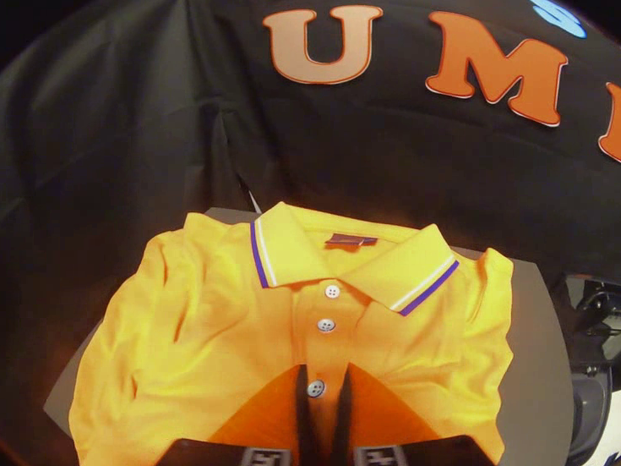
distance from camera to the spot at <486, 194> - 67.0 cm
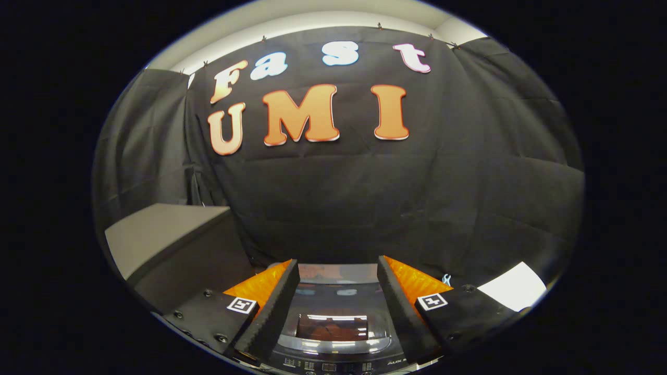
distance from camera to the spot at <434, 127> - 70.0 cm
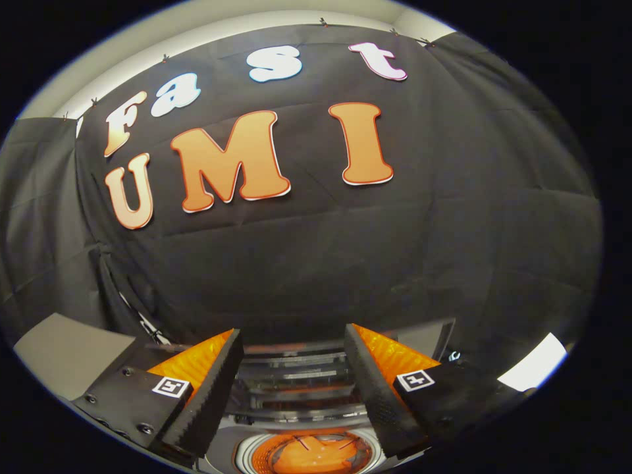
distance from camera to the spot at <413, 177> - 64.7 cm
